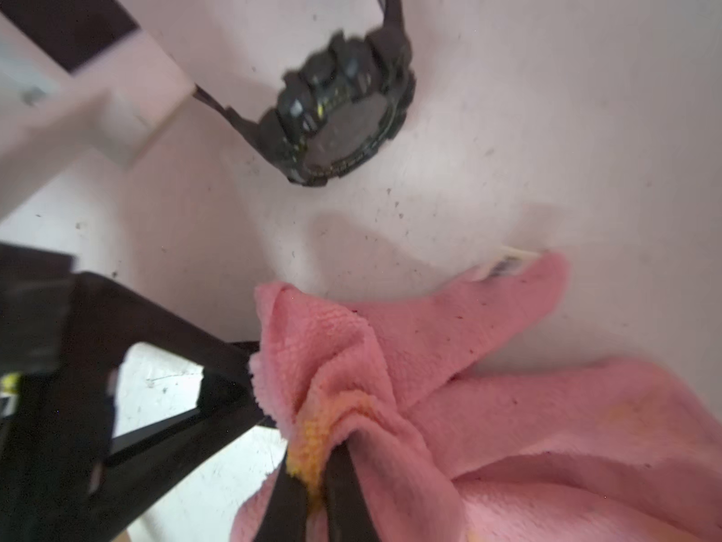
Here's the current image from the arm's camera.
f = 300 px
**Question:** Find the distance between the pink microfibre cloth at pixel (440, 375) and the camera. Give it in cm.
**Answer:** ~11.8 cm

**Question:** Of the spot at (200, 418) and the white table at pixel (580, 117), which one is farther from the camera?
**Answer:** The white table at pixel (580, 117)

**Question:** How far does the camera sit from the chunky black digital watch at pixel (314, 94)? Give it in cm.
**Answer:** ~8.6 cm

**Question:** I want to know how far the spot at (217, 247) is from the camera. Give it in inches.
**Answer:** ~5.4 in

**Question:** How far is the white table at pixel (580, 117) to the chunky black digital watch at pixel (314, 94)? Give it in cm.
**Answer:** ~10.9 cm

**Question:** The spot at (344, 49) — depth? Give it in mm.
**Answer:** ~84 mm

